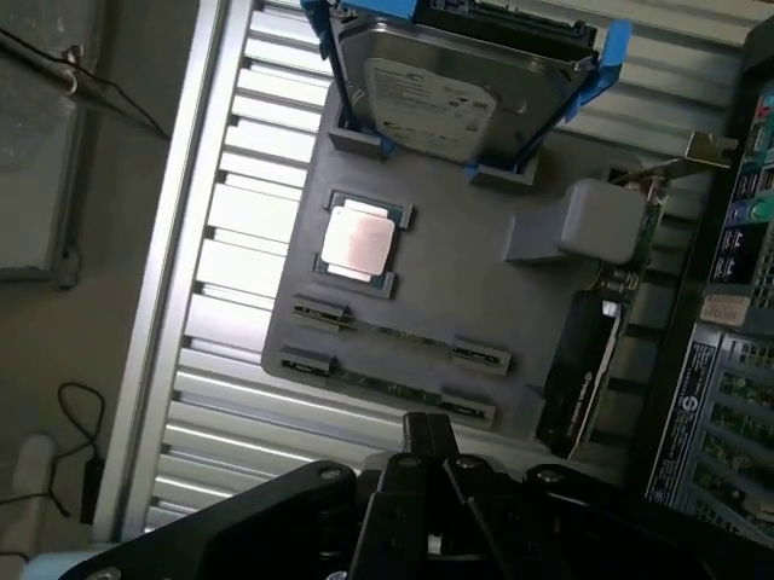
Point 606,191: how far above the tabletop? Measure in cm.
around 14.5 cm
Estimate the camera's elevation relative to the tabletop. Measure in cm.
around 33.1 cm
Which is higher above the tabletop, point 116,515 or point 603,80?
point 603,80
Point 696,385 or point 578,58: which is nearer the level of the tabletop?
point 696,385
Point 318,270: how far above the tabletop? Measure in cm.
around 1.8 cm
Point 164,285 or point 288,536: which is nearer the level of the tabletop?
point 164,285
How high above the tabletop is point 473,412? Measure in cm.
around 2.6 cm
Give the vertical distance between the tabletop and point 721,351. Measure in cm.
around 2.3 cm
